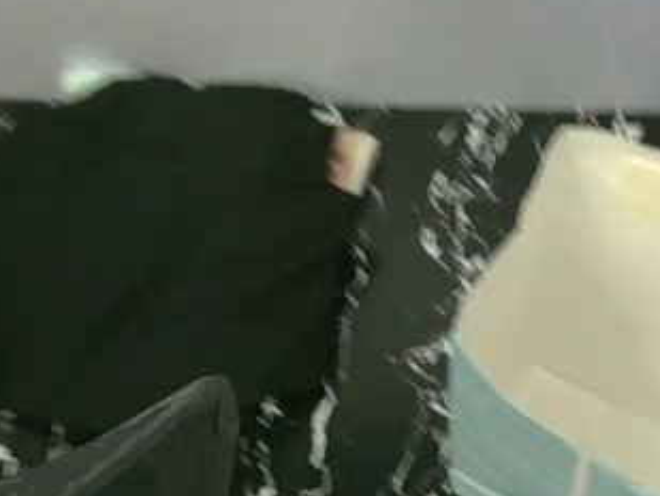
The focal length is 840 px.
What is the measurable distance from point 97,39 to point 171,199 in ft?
0.546

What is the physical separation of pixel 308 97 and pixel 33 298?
252 mm

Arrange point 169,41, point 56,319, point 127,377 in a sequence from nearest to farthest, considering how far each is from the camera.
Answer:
point 127,377 < point 56,319 < point 169,41

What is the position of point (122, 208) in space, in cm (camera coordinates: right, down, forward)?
(-14.5, -2.7, 63.1)

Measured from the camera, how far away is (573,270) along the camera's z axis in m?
0.447

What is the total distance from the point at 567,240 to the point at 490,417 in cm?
12.1

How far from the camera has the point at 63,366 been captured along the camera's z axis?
58.5 centimetres

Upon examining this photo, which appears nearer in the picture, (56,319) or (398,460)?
(398,460)

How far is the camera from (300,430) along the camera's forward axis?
59.0 centimetres

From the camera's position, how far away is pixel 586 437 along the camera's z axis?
0.546 meters

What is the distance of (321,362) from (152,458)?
1.580 ft

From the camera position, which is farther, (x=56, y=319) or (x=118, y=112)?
(x=118, y=112)

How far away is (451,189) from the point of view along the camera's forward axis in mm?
674

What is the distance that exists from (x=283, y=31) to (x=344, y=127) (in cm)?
8.8

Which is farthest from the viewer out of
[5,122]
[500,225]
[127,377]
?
[5,122]

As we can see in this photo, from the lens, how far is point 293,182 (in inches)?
24.87

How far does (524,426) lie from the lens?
312mm

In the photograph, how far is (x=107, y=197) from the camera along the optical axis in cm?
63.7

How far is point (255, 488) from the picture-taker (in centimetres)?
57.5

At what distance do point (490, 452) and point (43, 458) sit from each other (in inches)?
13.72

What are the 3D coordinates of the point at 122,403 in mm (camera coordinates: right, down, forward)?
(-131, 100, 562)

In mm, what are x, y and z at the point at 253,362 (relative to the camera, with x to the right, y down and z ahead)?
(-49, 76, 562)

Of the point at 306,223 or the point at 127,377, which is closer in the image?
the point at 127,377
